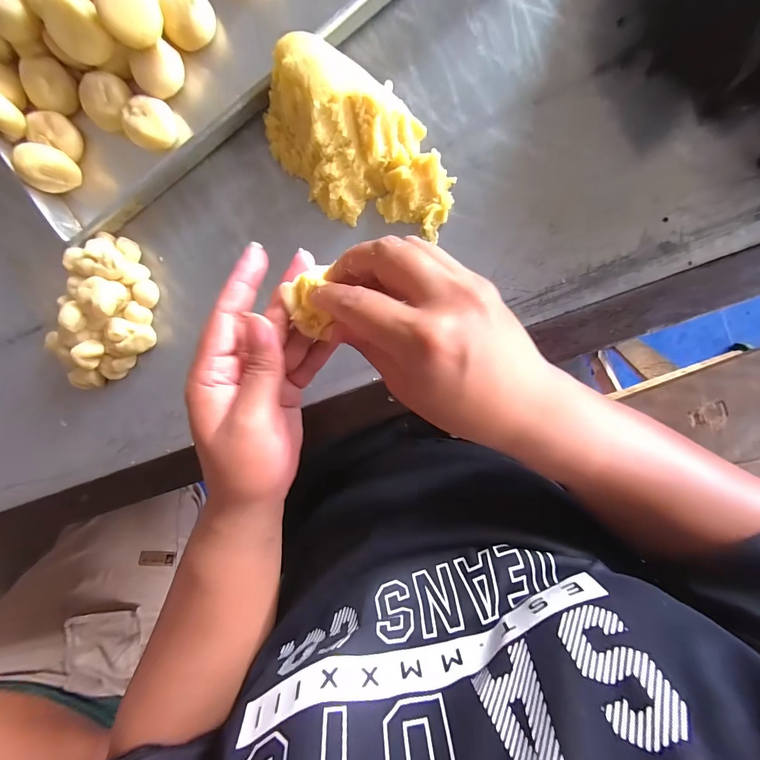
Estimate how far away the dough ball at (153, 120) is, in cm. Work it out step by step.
Endpoints: (121, 123), (177, 123)
Physical size ≈ 4.7 cm
Size in pixels = 177 − 121 = 56 px
Focal length ≈ 340 px
Depth = focal length × physical size ÷ size in pixels = 340 × 4.7 ÷ 56 = 28.5 cm
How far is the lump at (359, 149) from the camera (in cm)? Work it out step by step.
Endpoints: (273, 52), (438, 238)
Physical size ≈ 18.0 cm
Size in pixels = √((438 − 273)² + (238 − 52)²) = 249 px
Depth = focal length × physical size ÷ size in pixels = 340 × 18.0 ÷ 249 = 24.6 cm
